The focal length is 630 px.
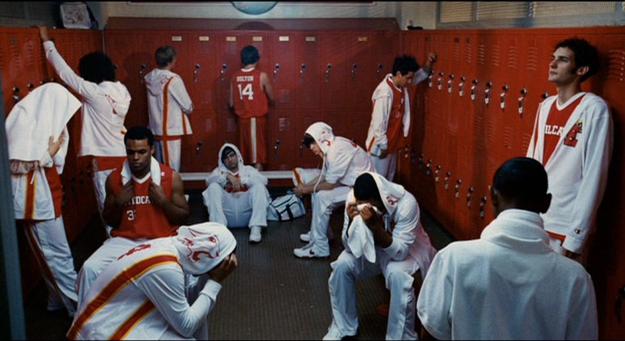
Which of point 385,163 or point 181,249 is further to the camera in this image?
point 385,163

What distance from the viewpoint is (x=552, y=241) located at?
264 cm

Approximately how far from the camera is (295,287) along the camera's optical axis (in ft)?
11.3

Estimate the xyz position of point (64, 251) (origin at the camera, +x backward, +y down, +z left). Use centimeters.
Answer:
(-329, 42, 130)

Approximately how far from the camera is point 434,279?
1753 mm

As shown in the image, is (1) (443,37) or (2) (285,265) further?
(1) (443,37)

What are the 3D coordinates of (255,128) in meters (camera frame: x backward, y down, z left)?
(-6.04, -0.40, 0.55)

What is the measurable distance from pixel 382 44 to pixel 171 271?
4611 mm

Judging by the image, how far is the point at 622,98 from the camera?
2551mm

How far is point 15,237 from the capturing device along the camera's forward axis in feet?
6.05

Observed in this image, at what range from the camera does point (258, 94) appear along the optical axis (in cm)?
596

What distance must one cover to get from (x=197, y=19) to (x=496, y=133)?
371 cm

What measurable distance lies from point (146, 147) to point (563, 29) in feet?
6.83

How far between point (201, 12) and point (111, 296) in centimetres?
486

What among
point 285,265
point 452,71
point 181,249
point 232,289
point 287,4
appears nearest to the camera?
point 181,249

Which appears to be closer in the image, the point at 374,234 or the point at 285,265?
the point at 374,234

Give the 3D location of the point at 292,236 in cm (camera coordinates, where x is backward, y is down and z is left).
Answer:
(-457, 48, 14)

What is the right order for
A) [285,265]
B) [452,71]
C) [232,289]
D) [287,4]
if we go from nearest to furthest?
[232,289] → [285,265] → [452,71] → [287,4]

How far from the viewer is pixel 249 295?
321 cm

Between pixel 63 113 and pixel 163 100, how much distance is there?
7.24 feet

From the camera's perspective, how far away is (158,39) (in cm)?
607

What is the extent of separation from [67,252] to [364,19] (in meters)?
4.28

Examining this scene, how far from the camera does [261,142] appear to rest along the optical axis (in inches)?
238
